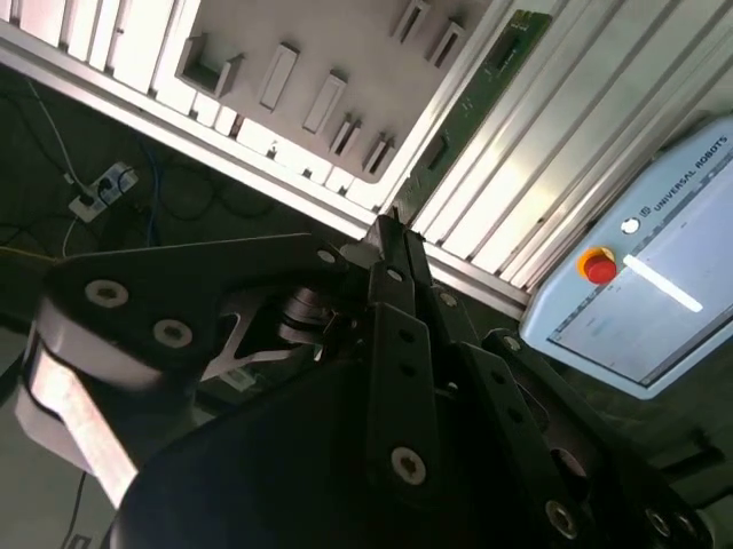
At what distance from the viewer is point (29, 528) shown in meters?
1.246

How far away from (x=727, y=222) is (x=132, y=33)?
587mm

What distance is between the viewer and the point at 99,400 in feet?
0.228

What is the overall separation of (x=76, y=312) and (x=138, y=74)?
0.418 metres

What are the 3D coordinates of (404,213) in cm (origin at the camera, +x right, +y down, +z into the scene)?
(1.5, -2.2, 17.2)

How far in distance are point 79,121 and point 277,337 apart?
1427 mm

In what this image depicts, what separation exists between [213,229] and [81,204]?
39.2 centimetres

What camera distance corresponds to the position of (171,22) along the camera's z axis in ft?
1.263

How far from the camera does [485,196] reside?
1.527 ft

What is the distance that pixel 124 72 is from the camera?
0.406 m

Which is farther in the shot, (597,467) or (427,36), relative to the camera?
(427,36)

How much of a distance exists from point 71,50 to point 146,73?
0.212ft

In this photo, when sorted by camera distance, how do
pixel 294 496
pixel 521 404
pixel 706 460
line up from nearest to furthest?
pixel 294 496 < pixel 521 404 < pixel 706 460

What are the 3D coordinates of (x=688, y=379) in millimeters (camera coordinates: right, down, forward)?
(1245, 416, 1723)

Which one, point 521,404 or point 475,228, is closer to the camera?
point 521,404

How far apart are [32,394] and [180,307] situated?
31 mm

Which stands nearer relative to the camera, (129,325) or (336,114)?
(129,325)

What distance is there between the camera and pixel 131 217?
1.386 metres

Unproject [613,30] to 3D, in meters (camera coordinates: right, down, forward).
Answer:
(0.212, -0.206, 0.383)

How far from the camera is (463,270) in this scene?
51.5 cm

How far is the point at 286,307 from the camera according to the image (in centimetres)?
11.1

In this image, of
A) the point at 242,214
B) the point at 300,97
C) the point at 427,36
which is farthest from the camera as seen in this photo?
the point at 242,214

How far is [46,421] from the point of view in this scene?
0.265 ft
